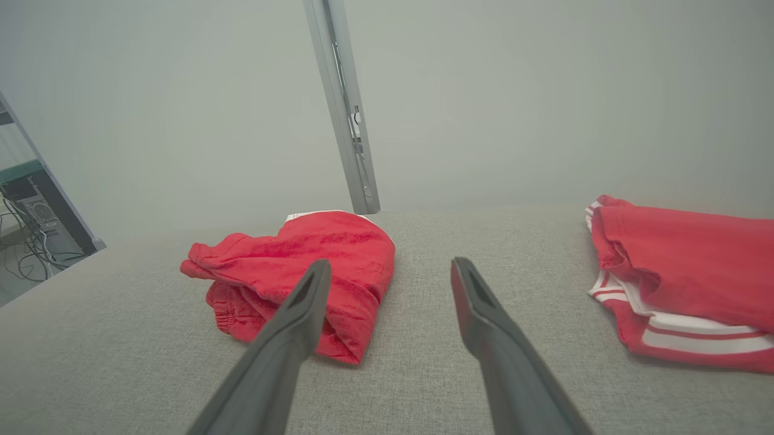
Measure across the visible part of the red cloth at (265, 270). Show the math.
Physical span ≈ 15.5 cm
Opposite edges: (188, 254), (383, 295)
Span in pixels = √((383 − 188)² + (295 − 254)²) = 199 px
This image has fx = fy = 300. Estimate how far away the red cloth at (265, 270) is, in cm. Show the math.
Depth = focal length × physical span / span in pixels = 300 × 15.5 / 199 = 23.4 cm
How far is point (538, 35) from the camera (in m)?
0.540
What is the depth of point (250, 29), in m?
0.614
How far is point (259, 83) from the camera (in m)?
0.666
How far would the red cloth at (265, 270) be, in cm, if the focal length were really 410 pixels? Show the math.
Depth = focal length × physical span / span in pixels = 410 × 15.5 / 199 = 31.9 cm
